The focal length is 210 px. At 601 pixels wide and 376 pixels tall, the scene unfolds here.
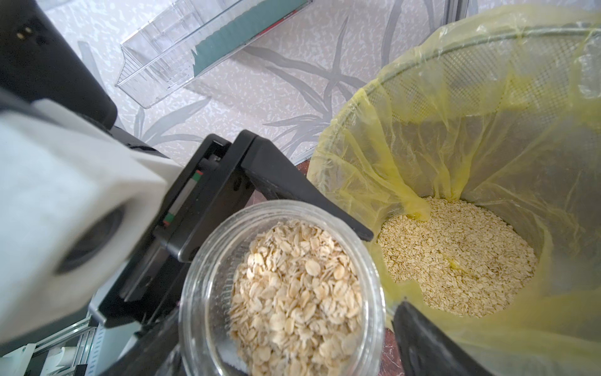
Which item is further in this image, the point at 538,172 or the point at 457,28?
the point at 538,172

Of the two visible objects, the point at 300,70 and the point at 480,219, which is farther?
the point at 300,70

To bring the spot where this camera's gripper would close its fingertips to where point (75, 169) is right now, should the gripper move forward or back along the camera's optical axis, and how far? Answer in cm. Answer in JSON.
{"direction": "back", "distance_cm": 6.0}

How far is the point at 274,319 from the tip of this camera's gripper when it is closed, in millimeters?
11

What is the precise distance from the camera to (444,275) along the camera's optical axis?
0.343m

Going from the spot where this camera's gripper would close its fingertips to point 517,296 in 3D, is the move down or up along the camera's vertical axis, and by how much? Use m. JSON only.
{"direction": "down", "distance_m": 0.084}

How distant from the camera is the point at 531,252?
30.2 centimetres

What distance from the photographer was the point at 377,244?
0.405 m

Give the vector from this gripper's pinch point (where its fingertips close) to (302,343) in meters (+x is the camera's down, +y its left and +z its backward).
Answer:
(0.013, -0.003, 0.002)

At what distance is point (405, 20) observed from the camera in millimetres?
488

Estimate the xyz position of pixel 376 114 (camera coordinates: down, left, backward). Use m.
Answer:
(-0.079, -0.094, -0.238)

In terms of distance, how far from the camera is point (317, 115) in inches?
24.37

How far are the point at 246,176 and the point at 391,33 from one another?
0.570 metres

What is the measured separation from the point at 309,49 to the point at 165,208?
0.501 meters

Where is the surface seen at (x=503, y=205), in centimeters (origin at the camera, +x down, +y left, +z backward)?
(2.3, -31.9, -31.9)

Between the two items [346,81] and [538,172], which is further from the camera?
[346,81]

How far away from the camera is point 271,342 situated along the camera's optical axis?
9.6cm

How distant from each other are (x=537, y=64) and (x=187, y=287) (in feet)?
1.059

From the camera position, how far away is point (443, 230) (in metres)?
0.365

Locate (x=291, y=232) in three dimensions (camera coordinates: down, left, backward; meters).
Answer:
(0.021, 0.001, -0.108)

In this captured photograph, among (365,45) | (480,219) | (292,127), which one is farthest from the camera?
(292,127)

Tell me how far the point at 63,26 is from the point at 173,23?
0.589ft

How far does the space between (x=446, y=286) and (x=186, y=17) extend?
24.84 inches

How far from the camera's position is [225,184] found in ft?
0.347

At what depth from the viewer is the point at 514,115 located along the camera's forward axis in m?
0.232

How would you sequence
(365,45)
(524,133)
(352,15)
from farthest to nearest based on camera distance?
(365,45) → (352,15) → (524,133)

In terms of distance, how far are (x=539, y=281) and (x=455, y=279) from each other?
90 millimetres
